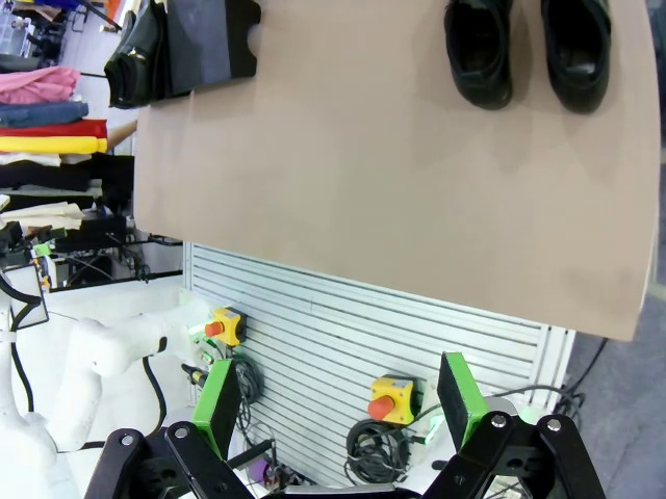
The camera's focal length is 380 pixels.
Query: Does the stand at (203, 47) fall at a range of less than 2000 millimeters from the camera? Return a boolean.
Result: true
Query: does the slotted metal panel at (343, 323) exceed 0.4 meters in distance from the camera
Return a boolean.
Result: true
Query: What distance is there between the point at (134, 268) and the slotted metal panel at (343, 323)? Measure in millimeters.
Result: 2936 millimeters
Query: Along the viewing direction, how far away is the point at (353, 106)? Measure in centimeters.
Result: 55.1 centimeters
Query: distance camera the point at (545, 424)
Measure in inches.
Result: 3.5 inches
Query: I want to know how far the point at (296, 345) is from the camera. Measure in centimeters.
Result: 87.3 centimeters
